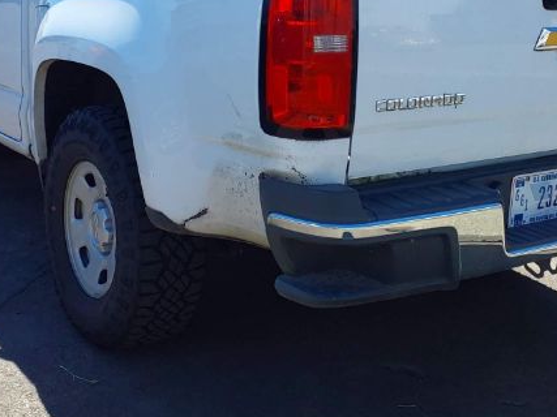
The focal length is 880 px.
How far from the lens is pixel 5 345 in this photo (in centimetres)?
362

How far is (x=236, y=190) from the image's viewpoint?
2.66 m

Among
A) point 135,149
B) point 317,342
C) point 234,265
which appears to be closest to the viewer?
point 135,149

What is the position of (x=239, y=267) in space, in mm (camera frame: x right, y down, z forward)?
(-194, 294, 4455)

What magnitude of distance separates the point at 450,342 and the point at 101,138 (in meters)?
1.66

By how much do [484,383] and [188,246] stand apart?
4.05 feet

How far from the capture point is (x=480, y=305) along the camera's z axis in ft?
13.3

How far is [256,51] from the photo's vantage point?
2444mm

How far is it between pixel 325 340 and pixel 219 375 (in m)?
0.52

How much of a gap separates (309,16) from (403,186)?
60 cm

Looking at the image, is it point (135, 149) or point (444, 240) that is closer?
point (444, 240)

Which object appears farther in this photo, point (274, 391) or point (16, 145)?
point (16, 145)

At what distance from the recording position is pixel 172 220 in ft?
9.44

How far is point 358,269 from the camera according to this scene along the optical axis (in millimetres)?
2546

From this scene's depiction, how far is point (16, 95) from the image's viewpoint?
4.03 metres

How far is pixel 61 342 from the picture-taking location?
3.66 meters

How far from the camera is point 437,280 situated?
102 inches

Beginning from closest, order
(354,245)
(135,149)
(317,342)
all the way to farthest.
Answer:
(354,245) < (135,149) < (317,342)

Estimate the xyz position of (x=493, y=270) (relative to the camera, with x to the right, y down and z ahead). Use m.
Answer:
(0.68, 0.19, 2.74)

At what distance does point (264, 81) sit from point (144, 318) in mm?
1190

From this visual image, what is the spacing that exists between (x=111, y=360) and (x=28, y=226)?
1873 mm

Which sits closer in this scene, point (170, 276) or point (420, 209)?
point (420, 209)

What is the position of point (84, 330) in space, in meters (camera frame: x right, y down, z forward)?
(-0.76, 0.47, 3.53)
